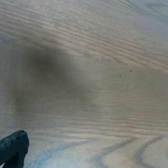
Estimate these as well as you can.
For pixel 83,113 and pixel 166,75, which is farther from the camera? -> Pixel 166,75
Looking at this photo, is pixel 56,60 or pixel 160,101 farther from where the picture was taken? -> Pixel 160,101
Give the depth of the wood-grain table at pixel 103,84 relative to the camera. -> 0.342 m
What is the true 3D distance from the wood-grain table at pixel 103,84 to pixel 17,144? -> 0.269 m
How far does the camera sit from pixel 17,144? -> 0.088 m
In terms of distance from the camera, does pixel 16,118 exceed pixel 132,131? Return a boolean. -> False
